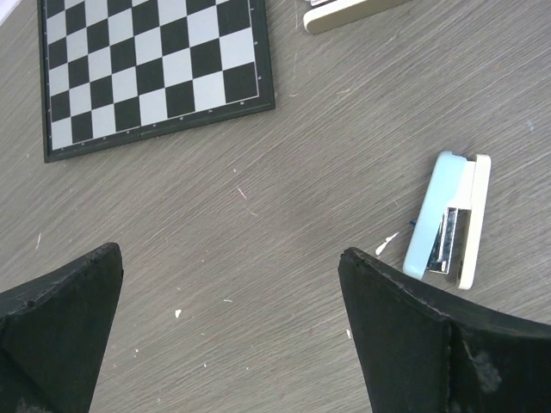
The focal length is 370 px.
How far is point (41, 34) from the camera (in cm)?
49.4
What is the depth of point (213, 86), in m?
0.382
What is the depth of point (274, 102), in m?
0.355
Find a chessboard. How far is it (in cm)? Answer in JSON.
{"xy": [157, 70], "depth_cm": 41.2}
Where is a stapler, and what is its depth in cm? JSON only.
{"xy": [455, 194], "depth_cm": 28.3}
